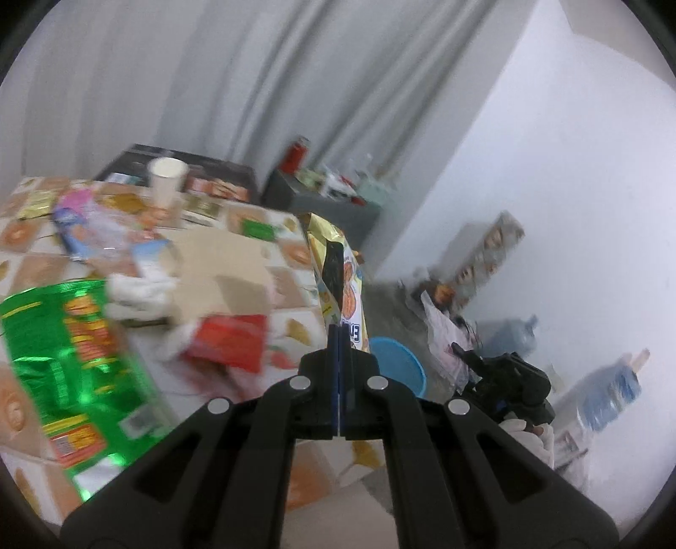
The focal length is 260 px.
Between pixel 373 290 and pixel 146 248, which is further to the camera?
pixel 373 290

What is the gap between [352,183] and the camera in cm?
133.3

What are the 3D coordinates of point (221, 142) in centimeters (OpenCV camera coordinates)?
(-48.6, -51.7, 89.2)

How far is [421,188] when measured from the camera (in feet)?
4.348

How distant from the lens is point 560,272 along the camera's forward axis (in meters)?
1.126

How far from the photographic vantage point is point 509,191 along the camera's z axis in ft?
4.566

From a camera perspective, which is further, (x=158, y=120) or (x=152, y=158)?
(x=158, y=120)

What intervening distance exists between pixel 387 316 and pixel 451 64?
1.578m

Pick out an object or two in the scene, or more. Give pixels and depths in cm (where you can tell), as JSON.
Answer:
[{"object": "paper cup", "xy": [166, 177], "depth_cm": 36.4}, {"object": "blue bin", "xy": [396, 362], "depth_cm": 87.8}, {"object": "red packet", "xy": [232, 342]}, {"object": "bench", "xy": [291, 262], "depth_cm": 49.0}, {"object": "gold-and-orange snack wrapper", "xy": [338, 269], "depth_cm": 13.6}, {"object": "green foil bag", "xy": [72, 346]}]

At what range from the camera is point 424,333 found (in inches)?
54.86

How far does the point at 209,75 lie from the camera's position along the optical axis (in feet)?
2.412

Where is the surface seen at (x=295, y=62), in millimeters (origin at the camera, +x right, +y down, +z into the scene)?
(-186, -849, 808)

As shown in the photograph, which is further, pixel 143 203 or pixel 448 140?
pixel 448 140

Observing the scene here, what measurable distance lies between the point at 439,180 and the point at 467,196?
0.352m

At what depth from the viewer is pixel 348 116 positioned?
1231 mm

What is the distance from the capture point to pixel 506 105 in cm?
104.2

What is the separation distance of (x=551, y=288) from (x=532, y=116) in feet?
3.804

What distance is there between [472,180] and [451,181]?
0.684 feet
